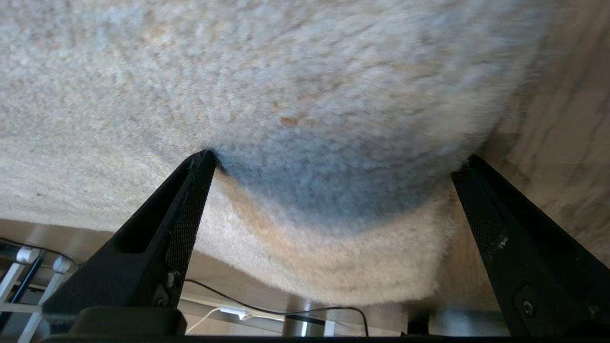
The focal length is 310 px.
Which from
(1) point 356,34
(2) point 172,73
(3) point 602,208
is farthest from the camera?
(3) point 602,208

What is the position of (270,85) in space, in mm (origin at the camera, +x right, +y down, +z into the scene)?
(-13, -33, 110)

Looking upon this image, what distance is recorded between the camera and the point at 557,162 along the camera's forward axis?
0.396 ft

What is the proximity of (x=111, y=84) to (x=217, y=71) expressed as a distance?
0.173ft

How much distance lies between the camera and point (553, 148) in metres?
0.115

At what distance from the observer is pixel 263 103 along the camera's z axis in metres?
0.117

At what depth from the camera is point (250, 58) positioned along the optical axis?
10.4 cm

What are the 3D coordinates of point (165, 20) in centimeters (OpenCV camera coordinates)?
(-4.5, -5.0, 9.7)

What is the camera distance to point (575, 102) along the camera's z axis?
9.6 cm

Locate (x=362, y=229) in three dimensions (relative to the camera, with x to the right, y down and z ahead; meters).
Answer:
(0.032, 0.029, 0.171)

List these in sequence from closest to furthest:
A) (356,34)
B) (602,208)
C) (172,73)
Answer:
(356,34) → (172,73) → (602,208)

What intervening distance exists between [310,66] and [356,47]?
0.017m

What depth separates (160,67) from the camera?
115 mm

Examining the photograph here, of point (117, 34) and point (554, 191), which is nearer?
point (117, 34)

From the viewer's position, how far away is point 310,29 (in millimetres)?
90

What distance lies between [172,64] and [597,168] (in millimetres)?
169

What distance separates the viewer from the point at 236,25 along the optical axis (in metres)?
0.094

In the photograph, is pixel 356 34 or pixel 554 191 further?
pixel 554 191

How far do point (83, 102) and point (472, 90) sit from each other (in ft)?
0.530

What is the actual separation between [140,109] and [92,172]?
0.088 meters

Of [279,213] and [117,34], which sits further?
[279,213]

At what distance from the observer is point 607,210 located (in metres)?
0.140
